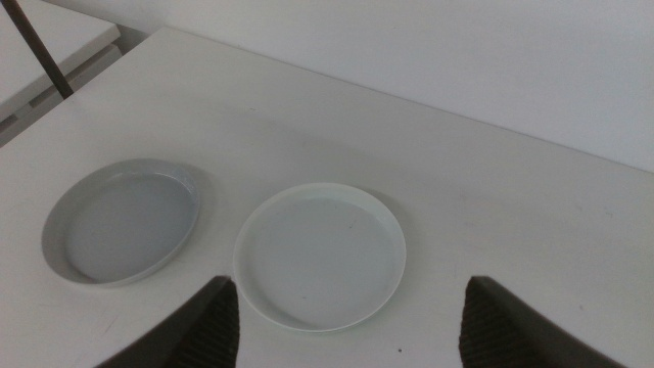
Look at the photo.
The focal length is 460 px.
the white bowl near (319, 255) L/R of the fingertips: Left.
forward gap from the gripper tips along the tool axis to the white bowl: 0.36 m.
